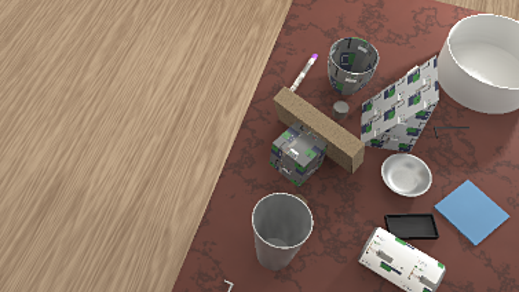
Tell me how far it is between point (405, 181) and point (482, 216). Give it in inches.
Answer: about 6 inches
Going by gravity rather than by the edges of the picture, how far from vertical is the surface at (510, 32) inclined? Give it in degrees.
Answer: about 0 deg
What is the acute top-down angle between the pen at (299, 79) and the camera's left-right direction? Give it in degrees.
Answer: about 61 deg
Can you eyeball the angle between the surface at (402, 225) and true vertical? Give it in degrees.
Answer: about 89 deg
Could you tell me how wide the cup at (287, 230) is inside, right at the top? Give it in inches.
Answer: about 3 inches
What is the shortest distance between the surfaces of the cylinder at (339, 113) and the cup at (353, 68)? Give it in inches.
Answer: about 1 inch
